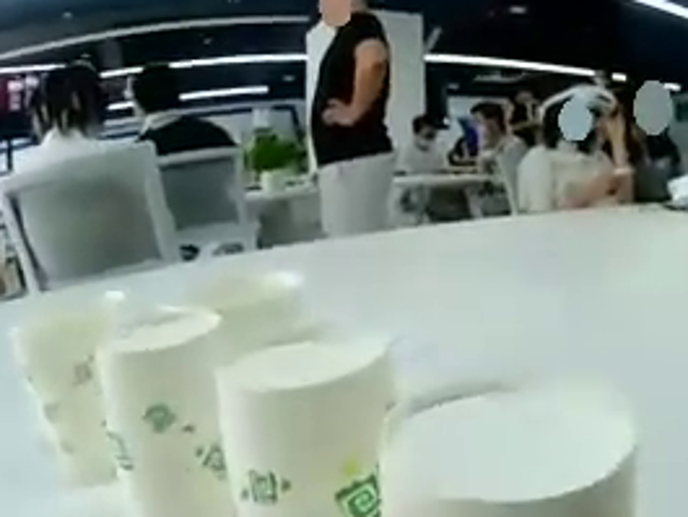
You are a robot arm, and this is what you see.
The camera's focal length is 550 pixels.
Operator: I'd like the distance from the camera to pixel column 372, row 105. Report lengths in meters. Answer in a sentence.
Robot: From the viewpoint of this photo, pixel column 372, row 105 is 1.927 m away.
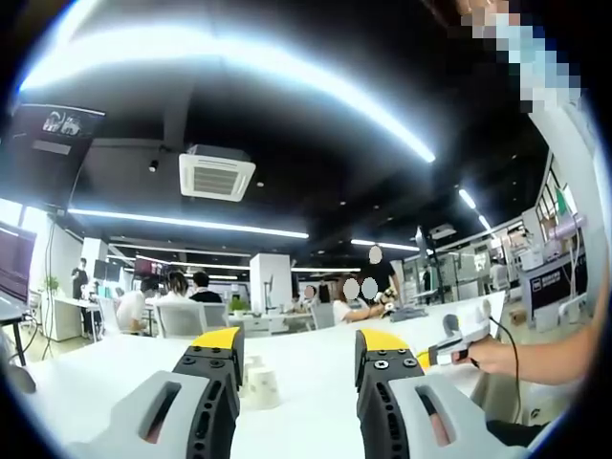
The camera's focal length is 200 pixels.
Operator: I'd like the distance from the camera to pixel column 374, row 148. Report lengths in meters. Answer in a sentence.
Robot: From the viewpoint of this photo, pixel column 374, row 148 is 2.310 m away.
